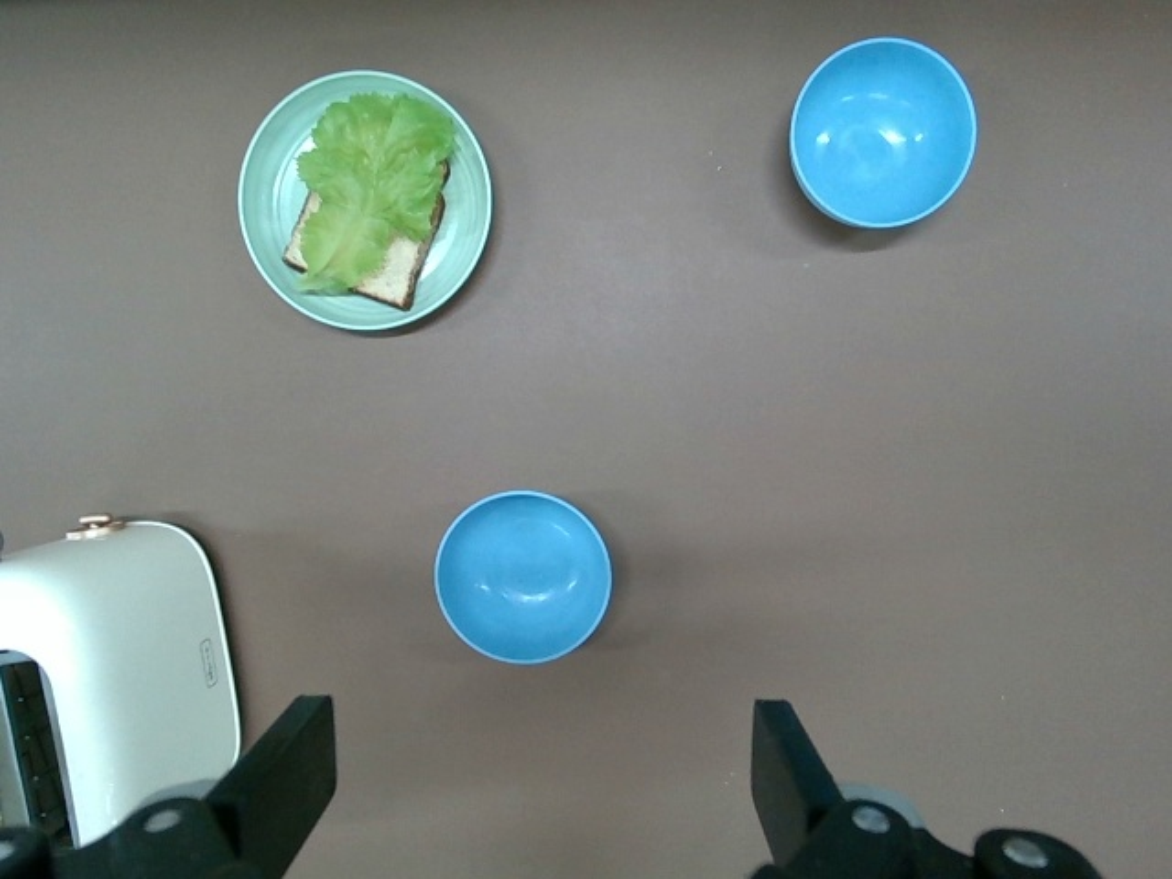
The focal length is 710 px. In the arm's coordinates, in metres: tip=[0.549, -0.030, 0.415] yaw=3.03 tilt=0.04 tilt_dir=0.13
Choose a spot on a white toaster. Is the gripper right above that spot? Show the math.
White toaster: pixel (119, 713)
Going straight down, the gripper lands at: (597, 473)
Offset right in the picture ~ -0.311 m
Offset up in the picture ~ -0.134 m
Picture right, in the arm's axes = (cos(yaw), sin(yaw)) = (cos(3.03), sin(3.03)) = (-0.994, 0.111)
Picture up, in the arm's axes = (-sin(yaw), cos(yaw)) = (-0.111, -0.994)
Move = offset right * picture right + offset up * picture up = -0.311 * (-0.994, 0.111) + (-0.134) * (-0.111, -0.994) = (0.324, 0.099) m
New position = tip + move = (0.549, -0.030) + (0.324, 0.099) = (0.873, 0.069) m
Length of the move = sqrt(0.324**2 + 0.099**2) = 0.339 m
Lined up (within 0.02 m)? 0.339 >= 0.02, so no
